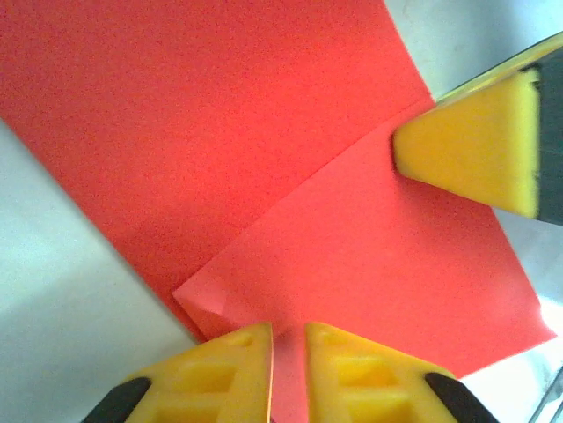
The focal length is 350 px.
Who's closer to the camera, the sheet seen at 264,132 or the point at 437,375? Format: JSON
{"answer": "point at 437,375"}
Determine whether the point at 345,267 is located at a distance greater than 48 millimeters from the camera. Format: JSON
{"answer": true}
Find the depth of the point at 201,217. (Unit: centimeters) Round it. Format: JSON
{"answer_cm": 9}
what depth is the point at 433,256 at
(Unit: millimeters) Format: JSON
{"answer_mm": 129}
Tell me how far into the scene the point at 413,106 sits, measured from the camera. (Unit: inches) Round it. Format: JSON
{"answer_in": 5}
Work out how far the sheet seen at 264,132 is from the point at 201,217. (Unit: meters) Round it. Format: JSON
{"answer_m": 0.03}
